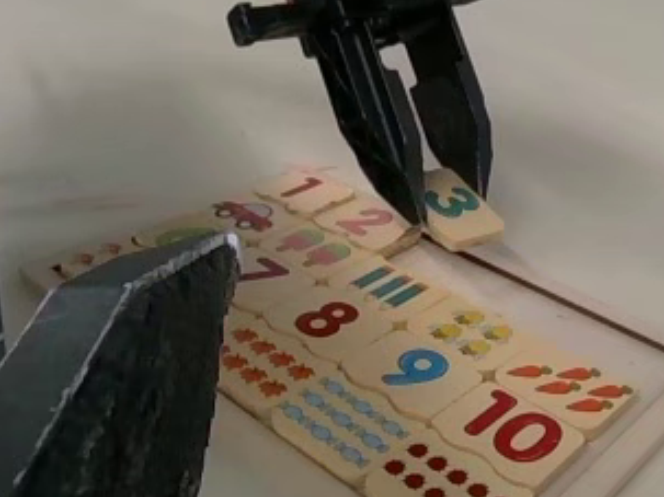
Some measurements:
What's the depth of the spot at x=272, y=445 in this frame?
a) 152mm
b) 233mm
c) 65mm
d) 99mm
b
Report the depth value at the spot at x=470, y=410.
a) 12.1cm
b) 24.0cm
b
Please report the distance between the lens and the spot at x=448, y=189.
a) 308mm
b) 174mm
a
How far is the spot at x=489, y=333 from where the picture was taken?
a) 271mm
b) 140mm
a
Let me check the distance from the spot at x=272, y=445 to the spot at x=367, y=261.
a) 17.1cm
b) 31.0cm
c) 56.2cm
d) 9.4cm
d
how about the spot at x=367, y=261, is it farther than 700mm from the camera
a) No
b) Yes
a
